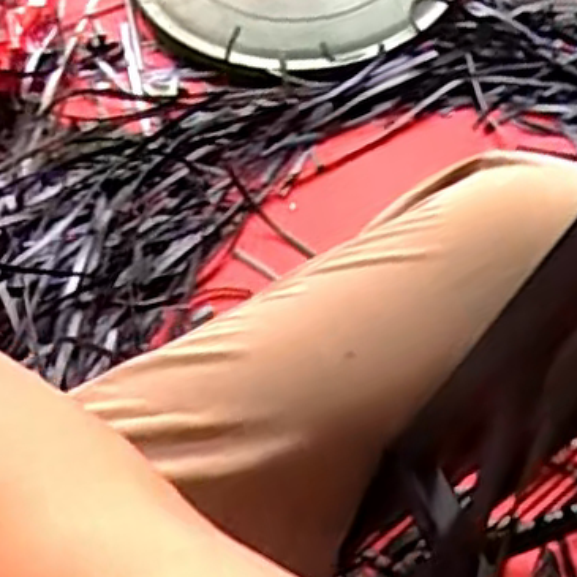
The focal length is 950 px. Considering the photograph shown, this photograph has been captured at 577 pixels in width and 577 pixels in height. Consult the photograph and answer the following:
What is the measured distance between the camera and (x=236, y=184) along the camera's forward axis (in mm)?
1071

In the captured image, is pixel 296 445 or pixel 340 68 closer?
pixel 296 445

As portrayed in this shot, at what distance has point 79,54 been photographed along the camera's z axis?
1.174 m

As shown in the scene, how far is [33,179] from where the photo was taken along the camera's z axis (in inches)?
41.51

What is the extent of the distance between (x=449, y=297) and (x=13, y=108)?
83.1cm

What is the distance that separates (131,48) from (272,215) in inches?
12.65

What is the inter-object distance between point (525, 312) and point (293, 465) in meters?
0.143

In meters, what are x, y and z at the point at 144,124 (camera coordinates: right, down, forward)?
(-0.170, -0.195, 1.110)

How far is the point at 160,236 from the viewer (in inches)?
40.72

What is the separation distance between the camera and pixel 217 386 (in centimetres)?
42.6

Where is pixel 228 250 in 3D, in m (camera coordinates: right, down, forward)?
(-0.065, -0.043, 1.040)

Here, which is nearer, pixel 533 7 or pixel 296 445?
pixel 296 445

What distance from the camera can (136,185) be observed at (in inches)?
41.40

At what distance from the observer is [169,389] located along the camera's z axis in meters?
0.436

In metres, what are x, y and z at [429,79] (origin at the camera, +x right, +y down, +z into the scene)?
(0.170, -0.253, 1.127)

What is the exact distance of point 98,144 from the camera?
1.095m

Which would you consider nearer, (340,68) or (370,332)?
(370,332)

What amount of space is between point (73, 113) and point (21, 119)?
0.061 m

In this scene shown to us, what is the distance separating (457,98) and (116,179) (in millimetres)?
417

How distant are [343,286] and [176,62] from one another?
80.0 centimetres

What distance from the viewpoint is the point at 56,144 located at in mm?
1092
